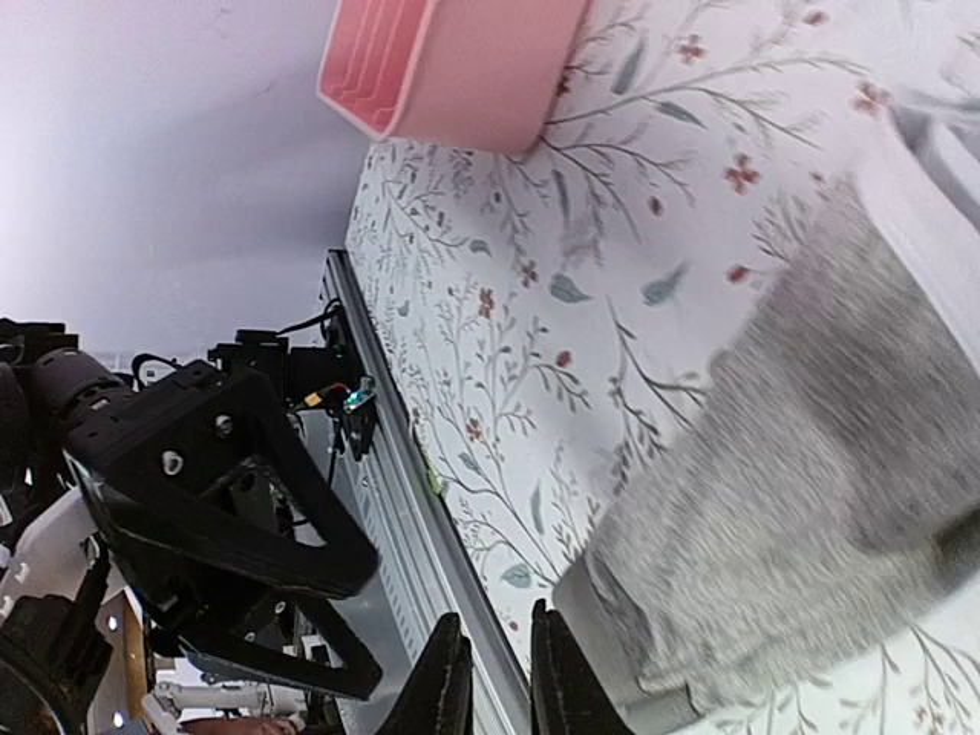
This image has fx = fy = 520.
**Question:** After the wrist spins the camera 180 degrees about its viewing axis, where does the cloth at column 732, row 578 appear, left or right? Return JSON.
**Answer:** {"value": "left"}

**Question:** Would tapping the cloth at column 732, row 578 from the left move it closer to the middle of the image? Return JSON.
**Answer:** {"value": "no"}

